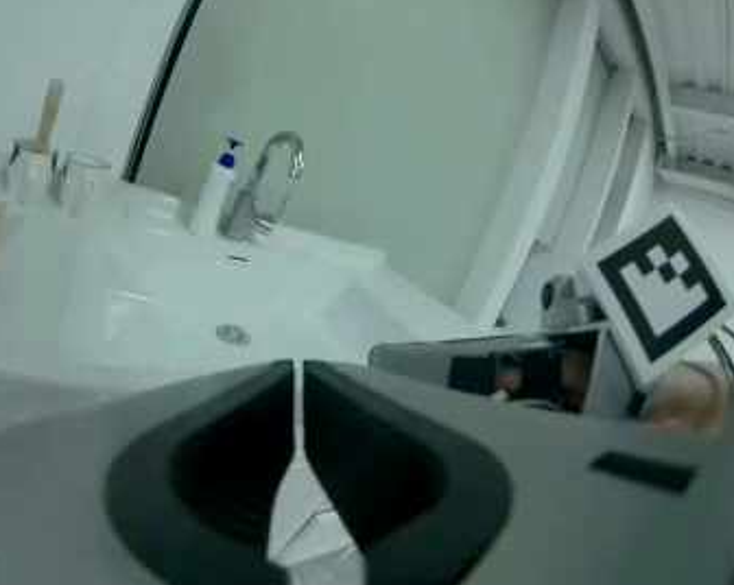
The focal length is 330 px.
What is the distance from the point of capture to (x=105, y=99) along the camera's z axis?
1.333 ft

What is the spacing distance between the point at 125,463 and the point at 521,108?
182.2 centimetres

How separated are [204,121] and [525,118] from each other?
1.53m

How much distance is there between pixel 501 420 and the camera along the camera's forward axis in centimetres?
8.1

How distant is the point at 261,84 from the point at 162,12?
0.33 metres

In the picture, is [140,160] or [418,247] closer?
[140,160]

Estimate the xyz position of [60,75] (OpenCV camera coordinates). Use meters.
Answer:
(-0.535, -0.352, 0.334)

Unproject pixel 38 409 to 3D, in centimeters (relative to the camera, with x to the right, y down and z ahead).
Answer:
(-23.2, 10.6, 17.7)

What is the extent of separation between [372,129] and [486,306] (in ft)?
3.57

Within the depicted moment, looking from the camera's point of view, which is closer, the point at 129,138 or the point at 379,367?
the point at 379,367

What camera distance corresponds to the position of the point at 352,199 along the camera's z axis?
41.28 inches

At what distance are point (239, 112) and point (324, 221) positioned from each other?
0.43 metres

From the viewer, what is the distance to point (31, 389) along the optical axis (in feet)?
0.56

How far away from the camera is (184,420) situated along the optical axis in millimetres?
69

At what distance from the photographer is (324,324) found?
0.81m

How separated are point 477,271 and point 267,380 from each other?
67.44 inches

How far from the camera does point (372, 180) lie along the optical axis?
105.8 centimetres

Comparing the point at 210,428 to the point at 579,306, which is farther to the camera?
the point at 579,306

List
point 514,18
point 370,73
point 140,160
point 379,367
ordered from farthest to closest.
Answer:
point 514,18
point 370,73
point 140,160
point 379,367

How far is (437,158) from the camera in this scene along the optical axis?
1.20 m

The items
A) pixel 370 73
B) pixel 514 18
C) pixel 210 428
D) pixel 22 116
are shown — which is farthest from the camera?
pixel 514 18

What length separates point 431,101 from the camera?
3.452 feet

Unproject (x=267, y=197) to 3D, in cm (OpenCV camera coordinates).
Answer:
(-27.7, -26.1, 86.5)
